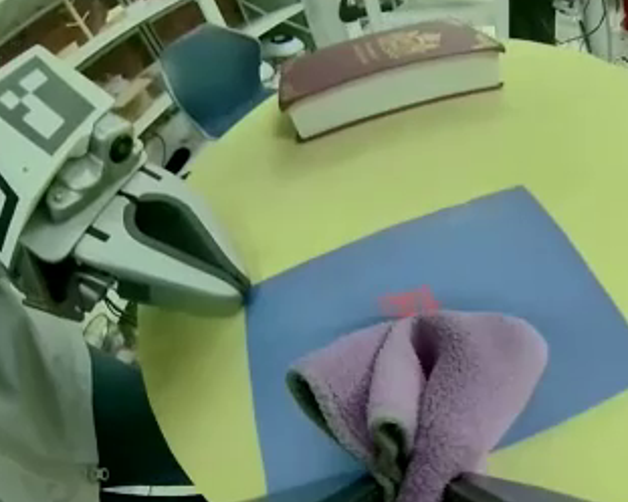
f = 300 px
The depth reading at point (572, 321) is 0.12 meters.
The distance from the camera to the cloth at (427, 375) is 0.10 meters.
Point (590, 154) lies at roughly 0.18 meters from the camera.
